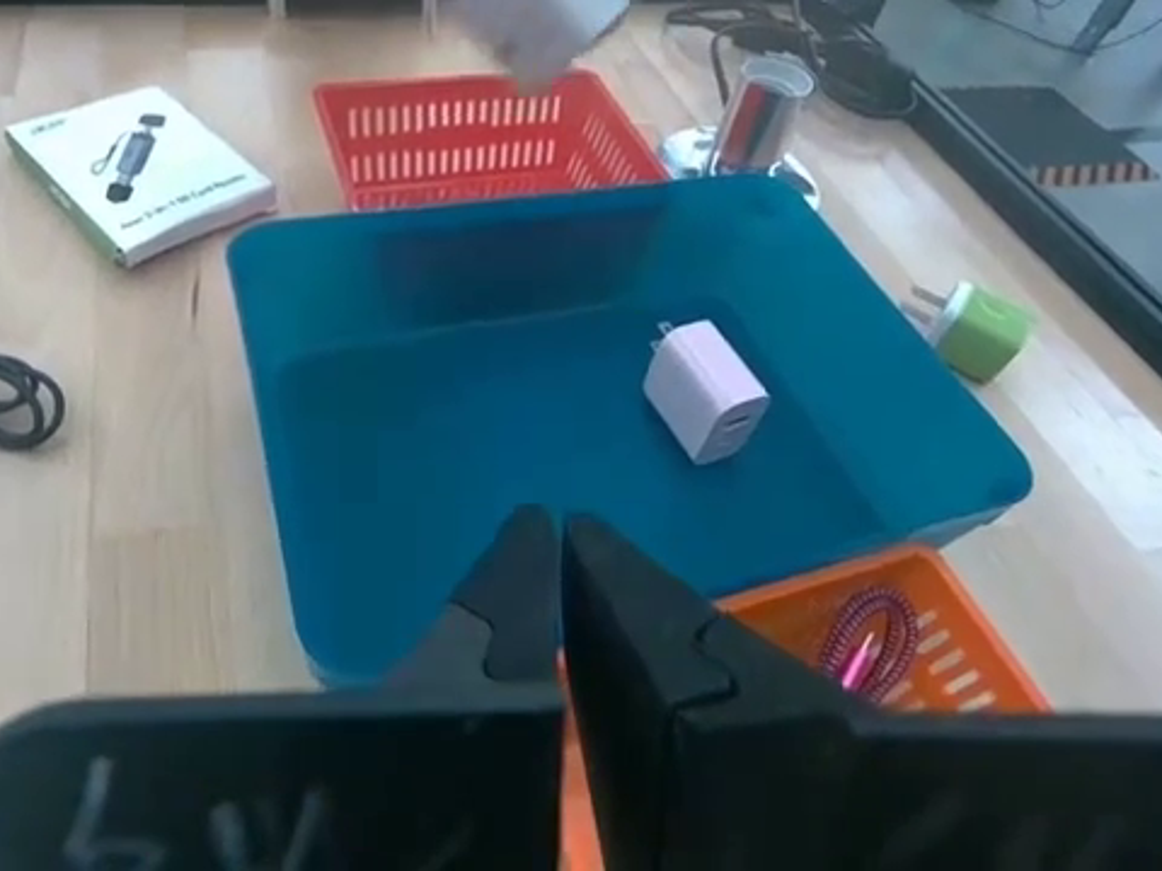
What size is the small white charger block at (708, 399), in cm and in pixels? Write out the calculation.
True span ≈ 5.6 cm
Edges: (662, 339), (743, 444)
Span in pixels = sqrt((743 - 662)^2 + (444 - 339)^2) = 133 px
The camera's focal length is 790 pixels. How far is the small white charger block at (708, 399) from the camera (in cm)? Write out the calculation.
Distance from the camera = focal length * true span / span in pixels = 790 * 5.6 / 133 = 33.3 cm
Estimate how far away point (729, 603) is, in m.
0.233
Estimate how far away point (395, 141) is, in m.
0.412
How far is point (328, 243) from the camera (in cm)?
31.4
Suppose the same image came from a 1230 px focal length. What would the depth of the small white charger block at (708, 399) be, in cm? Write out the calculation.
Distance from the camera = focal length * true span / span in pixels = 1230 * 5.6 / 133 = 51.8 cm
